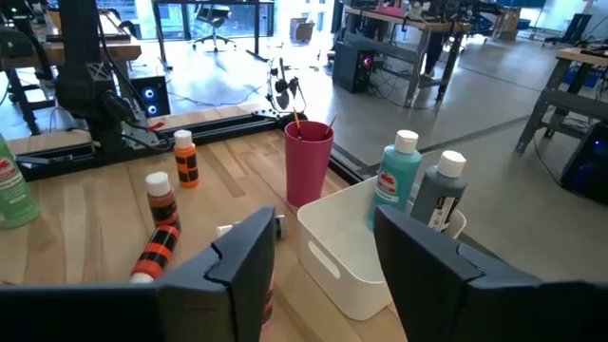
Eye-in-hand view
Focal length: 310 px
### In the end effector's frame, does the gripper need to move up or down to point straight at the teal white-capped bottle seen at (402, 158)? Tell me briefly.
Go down.

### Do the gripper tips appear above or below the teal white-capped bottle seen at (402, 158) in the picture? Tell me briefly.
The gripper tips appear below the teal white-capped bottle seen at (402, 158) in the picture.

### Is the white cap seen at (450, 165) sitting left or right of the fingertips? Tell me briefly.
Should be right.

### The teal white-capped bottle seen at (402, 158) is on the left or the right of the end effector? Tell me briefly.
It's right for the teal white-capped bottle seen at (402, 158).

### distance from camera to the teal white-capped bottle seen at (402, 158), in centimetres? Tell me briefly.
About 40.3 cm.

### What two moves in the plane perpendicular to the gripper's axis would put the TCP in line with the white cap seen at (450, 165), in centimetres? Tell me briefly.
Go 16.1 cm right and 6.7 cm down.

